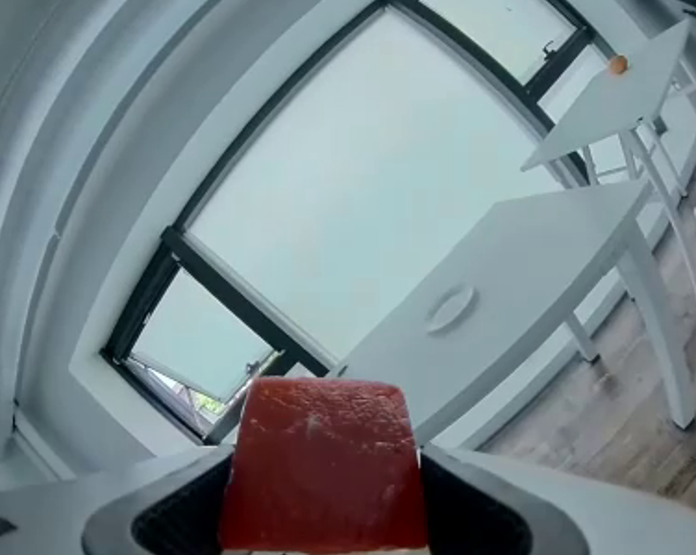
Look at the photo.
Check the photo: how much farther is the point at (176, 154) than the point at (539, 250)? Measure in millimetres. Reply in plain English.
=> Depth difference is 428 millimetres.
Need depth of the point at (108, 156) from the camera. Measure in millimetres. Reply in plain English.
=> I'd estimate 847 millimetres.
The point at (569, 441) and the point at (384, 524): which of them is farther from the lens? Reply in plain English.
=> the point at (569, 441)
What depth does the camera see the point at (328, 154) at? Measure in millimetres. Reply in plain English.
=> About 1249 millimetres.
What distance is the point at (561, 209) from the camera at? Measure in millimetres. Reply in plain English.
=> Close to 516 millimetres.
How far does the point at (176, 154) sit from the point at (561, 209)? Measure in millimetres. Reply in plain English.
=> Straight line: 1203 millimetres.
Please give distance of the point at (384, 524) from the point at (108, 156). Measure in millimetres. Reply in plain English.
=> roughly 1352 millimetres
